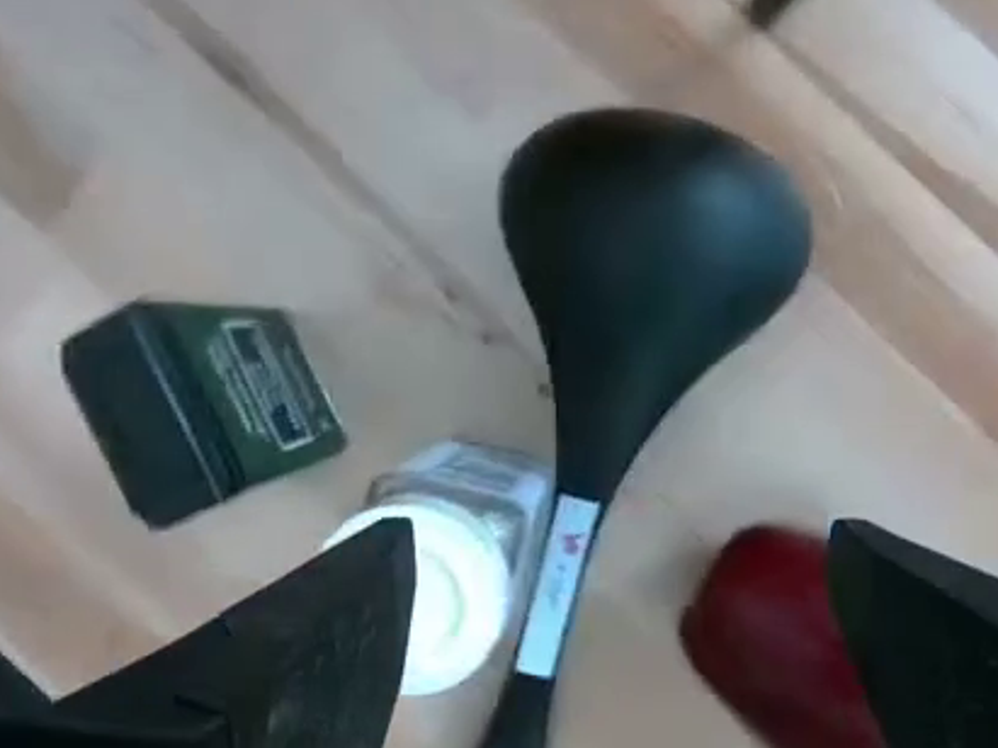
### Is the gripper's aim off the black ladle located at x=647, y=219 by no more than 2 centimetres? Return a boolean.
False

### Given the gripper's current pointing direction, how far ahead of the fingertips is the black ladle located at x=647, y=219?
Looks like 129 millimetres.

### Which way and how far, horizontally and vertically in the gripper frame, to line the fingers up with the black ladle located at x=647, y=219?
Go 16 millimetres right and 30 millimetres up.

